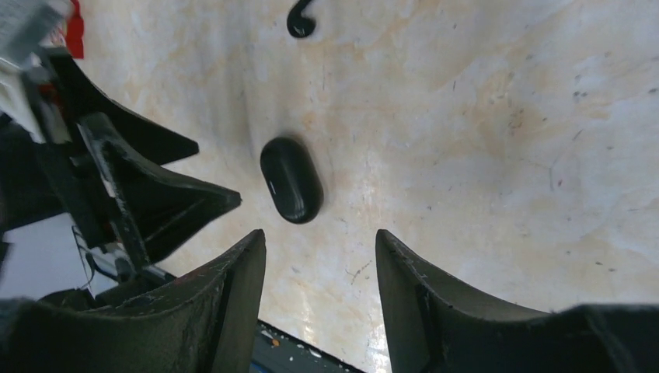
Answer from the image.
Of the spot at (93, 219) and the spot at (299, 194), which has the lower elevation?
The spot at (299, 194).

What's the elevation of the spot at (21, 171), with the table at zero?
150 millimetres.

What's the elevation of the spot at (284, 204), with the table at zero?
24 millimetres.

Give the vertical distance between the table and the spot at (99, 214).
124 millimetres.

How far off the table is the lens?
190 millimetres.

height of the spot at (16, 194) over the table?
155 millimetres.

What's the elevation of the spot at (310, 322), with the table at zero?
0 millimetres.

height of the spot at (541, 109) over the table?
0 millimetres.

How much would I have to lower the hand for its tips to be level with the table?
84 millimetres.

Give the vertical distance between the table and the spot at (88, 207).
129 millimetres.

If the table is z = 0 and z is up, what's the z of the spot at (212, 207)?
61 millimetres.

